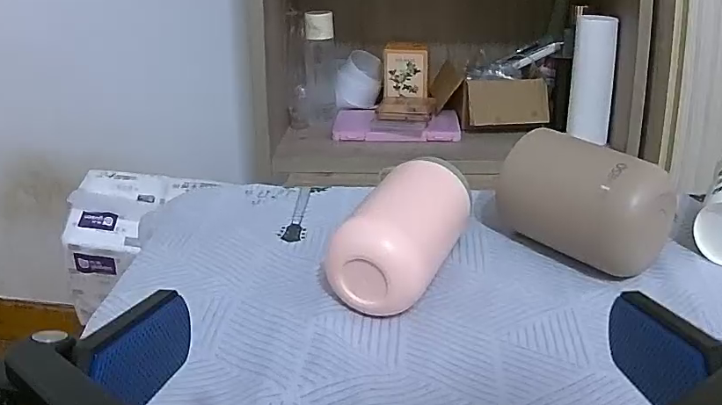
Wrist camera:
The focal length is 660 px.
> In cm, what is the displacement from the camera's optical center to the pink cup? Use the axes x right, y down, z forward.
(-0.2, 5.8, 34.2)
